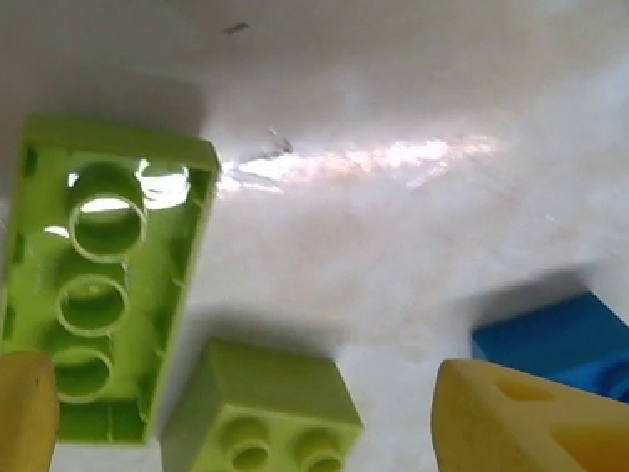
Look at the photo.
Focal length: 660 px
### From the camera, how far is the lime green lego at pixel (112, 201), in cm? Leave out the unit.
11.0

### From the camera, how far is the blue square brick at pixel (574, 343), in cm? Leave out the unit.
14.3

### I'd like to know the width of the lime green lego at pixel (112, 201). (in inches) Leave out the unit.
1.2

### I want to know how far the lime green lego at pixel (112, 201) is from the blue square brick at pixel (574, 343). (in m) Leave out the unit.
0.106

